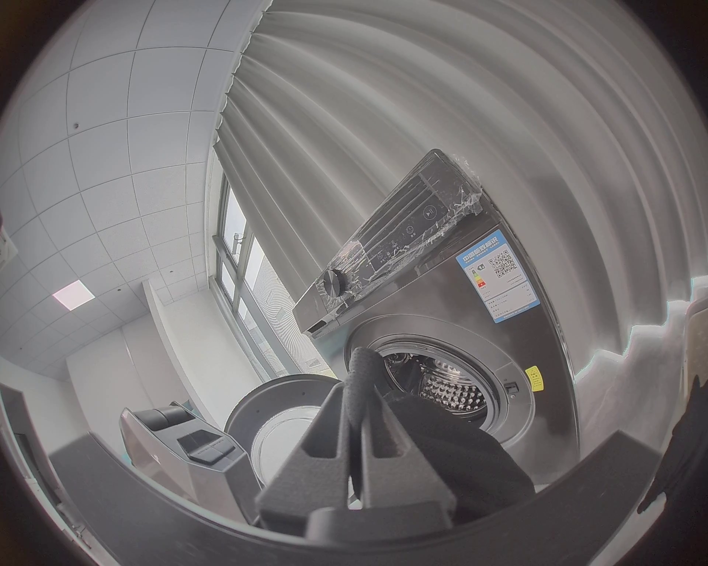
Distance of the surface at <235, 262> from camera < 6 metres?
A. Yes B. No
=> A.
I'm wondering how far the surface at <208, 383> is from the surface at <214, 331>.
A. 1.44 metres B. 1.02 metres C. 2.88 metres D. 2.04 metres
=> B.
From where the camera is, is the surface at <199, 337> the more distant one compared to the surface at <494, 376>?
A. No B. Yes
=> B.
